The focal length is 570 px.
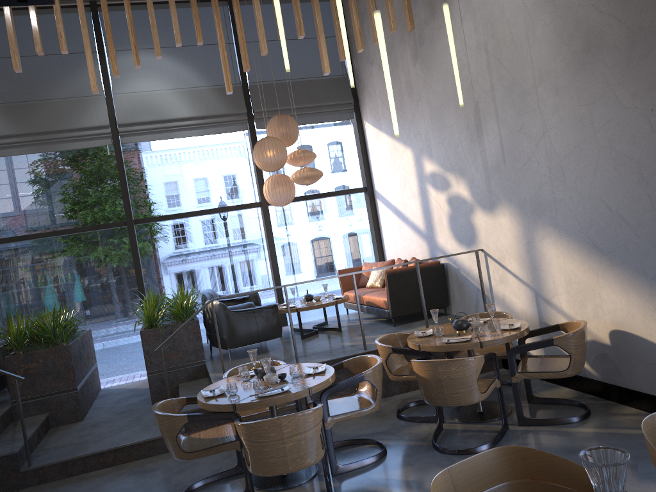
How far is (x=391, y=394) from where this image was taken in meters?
6.16

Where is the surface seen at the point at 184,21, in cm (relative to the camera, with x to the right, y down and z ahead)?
(-225, -351, 888)

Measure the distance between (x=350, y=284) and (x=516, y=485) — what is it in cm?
748

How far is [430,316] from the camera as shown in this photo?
302 inches

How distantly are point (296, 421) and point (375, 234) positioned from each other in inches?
248

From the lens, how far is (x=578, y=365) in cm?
457

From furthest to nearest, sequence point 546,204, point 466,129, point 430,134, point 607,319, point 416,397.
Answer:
point 430,134 > point 466,129 > point 416,397 > point 546,204 > point 607,319

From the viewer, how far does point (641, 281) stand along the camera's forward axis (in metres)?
4.43

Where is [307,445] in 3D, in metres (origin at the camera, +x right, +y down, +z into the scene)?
(-0.13, 1.25, 3.56)

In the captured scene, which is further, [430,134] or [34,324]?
[430,134]

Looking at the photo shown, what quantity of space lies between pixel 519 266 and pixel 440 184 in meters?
1.79

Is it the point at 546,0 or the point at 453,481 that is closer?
the point at 453,481

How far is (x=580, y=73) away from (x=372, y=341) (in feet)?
11.6

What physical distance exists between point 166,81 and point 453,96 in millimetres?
4567

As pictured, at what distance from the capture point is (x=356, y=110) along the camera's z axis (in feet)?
31.4

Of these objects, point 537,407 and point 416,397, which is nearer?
point 537,407

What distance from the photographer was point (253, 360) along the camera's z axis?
471 centimetres

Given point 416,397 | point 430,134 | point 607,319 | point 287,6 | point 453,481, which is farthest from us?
point 287,6

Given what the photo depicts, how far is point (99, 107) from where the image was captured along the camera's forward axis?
8.48m

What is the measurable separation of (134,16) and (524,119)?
6.26 meters

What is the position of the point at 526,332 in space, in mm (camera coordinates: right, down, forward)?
(1702, 745, 4877)

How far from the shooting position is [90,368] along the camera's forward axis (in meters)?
7.71

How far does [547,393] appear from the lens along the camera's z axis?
17.7 feet
